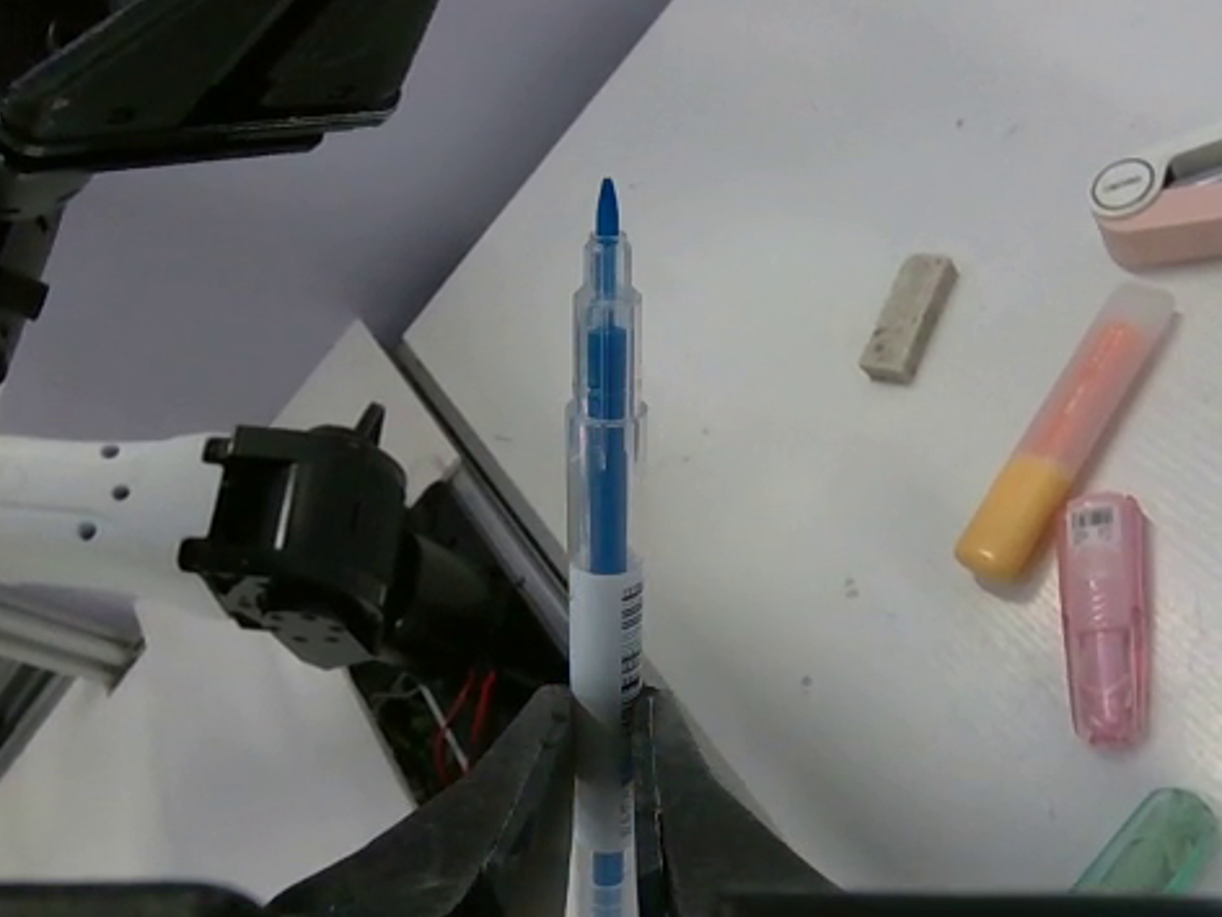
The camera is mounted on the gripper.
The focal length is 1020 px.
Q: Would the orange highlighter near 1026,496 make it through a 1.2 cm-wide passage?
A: no
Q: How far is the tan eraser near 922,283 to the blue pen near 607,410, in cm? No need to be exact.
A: 33 cm
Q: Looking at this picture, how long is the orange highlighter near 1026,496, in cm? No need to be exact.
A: 12 cm
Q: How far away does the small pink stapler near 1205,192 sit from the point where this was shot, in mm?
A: 341 mm
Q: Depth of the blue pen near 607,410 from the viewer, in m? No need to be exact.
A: 0.12 m
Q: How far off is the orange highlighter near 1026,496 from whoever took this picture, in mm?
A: 349 mm
